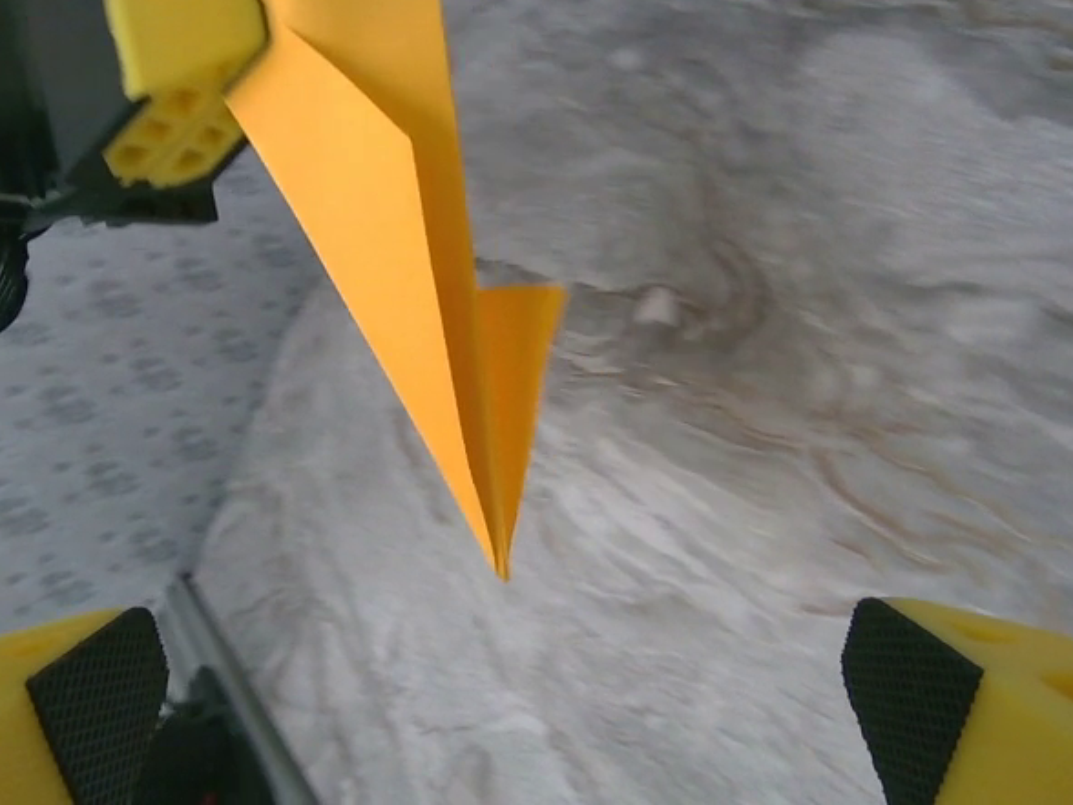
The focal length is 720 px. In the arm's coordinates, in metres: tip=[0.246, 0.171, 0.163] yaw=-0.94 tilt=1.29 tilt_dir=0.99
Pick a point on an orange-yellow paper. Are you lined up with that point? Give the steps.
Orange-yellow paper: at (345, 103)
Where the gripper would land if it went straight down: (992, 760)
Offset right in the image ≈ -0.030 m
Offset up in the image ≈ 0.141 m
Image right, in the arm's axes = (cos(yaw), sin(yaw)) = (cos(-0.94), sin(-0.94)) = (0.590, -0.808)
Image up, in the arm's axes = (-sin(yaw), cos(yaw)) = (0.808, 0.590)
Move = offset right · image right + offset up · image up = -0.030 · (0.590, -0.808) + 0.141 · (0.808, 0.590) = (0.096, 0.107) m
Target = tip + move = (0.246, 0.171) + (0.096, 0.107) = (0.342, 0.278) m
Distance to move = √(0.096² + 0.107²) = 0.144 m
Lined up (within 0.02 m)? 0.144 ≥ 0.02, so no
